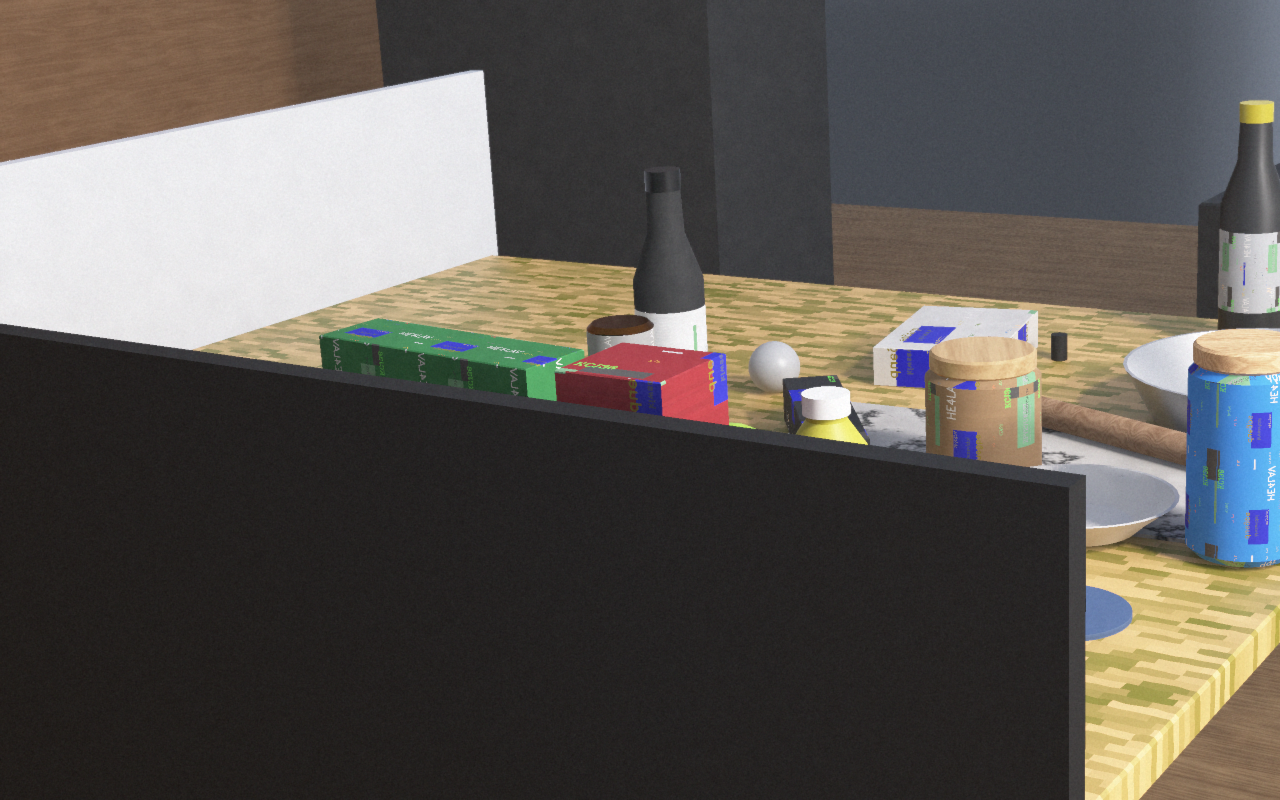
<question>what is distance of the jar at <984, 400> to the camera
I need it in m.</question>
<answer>About 1.45 m</answer>
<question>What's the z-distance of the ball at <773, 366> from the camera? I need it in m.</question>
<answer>About 1.76 m</answer>
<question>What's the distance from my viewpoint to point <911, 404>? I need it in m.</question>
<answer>About 1.73 m</answer>
